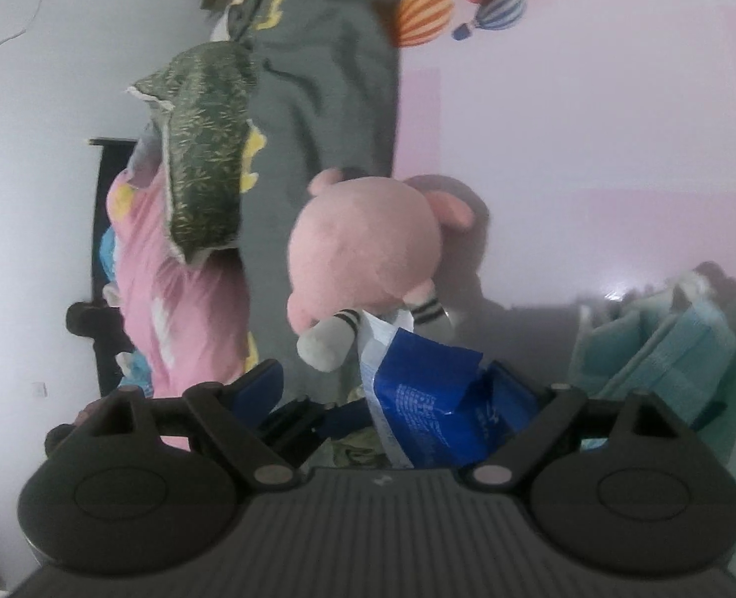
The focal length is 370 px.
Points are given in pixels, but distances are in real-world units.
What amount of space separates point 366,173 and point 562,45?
0.163m

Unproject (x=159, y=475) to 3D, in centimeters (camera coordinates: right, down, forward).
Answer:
(-3.7, 3.2, 5.3)

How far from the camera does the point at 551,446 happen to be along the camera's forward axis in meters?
0.065

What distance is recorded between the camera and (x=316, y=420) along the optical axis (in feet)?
0.694

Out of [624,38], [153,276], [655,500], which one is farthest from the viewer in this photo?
[153,276]

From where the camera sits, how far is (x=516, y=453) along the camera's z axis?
0.210ft

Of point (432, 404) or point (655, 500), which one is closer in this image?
point (655, 500)

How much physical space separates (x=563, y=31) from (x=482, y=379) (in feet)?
0.655

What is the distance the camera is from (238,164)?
0.418 metres

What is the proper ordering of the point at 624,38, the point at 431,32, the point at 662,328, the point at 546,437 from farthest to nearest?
1. the point at 431,32
2. the point at 624,38
3. the point at 662,328
4. the point at 546,437

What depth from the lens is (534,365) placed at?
0.192m

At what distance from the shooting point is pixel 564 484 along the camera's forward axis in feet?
0.169

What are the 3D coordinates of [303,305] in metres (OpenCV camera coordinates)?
(-0.038, 0.004, 0.215)

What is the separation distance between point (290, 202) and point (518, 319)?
0.609 ft

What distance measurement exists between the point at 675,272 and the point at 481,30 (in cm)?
19.7

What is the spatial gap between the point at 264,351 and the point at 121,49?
2.481 meters

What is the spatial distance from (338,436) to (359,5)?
314 millimetres

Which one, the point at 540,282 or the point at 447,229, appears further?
the point at 447,229

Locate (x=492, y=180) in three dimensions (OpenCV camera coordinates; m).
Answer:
(0.074, -0.070, 0.206)

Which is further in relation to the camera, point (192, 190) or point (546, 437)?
point (192, 190)

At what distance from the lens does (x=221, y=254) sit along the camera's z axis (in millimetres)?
466

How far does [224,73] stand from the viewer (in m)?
0.442

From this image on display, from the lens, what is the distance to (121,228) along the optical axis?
85.3 centimetres
